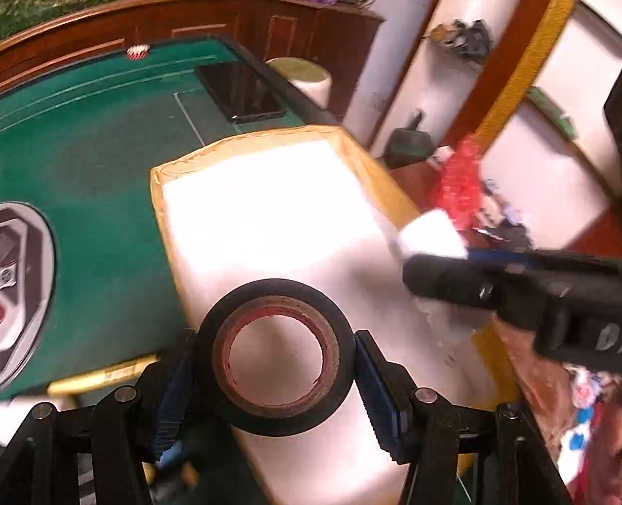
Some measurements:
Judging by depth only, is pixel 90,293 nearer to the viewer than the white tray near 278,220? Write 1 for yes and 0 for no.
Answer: 1
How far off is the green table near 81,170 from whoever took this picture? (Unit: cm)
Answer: Roughly 23.2 cm.
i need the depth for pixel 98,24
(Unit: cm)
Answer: Maybe 63.1 cm.
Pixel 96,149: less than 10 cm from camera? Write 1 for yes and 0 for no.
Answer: 0
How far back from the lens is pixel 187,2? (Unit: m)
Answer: Maybe 0.773 m.
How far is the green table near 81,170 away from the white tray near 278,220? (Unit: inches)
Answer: Around 8.3 in.
